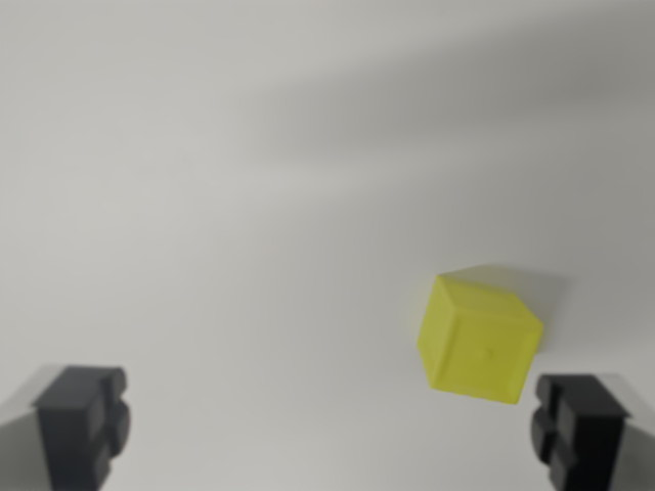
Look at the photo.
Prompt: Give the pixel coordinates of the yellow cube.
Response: column 477, row 343

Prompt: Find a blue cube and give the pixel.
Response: blue cube not found

